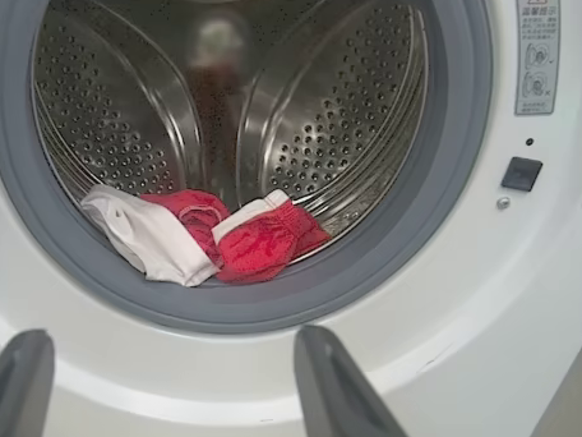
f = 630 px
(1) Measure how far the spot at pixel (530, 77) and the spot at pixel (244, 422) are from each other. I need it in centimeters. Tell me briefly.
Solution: roughly 33.8cm
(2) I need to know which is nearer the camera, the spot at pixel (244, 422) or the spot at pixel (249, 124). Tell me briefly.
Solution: The spot at pixel (244, 422), it seems.
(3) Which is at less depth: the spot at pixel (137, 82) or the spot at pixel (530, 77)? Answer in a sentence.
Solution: The spot at pixel (530, 77) is closest.
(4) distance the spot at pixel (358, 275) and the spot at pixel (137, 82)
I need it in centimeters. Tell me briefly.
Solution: Roughly 43.9cm in a straight line.
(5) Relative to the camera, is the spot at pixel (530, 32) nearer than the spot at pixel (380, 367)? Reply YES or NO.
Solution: YES
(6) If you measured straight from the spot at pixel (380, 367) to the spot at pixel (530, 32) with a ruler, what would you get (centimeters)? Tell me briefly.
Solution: Roughly 26.9cm in a straight line.
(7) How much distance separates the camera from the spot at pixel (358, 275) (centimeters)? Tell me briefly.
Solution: About 50.3cm from the camera.
